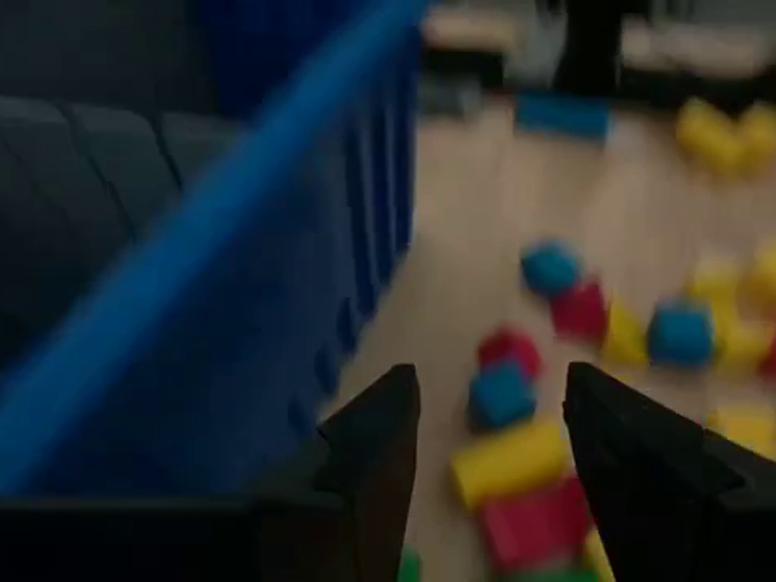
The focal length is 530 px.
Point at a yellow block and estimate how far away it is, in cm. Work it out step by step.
Position in the image: (516, 459)
Endpoints: (499, 433), (521, 493)
Apparent size = √((521 − 499)² + (493 − 433)²) = 64 px
Real size ≈ 3.2 cm
Distance = focal length × real size / apparent size = 530 × 3.2 / 64 = 26.5 cm
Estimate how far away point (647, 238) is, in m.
0.412
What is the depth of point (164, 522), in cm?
3.4
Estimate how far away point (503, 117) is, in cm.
52.4
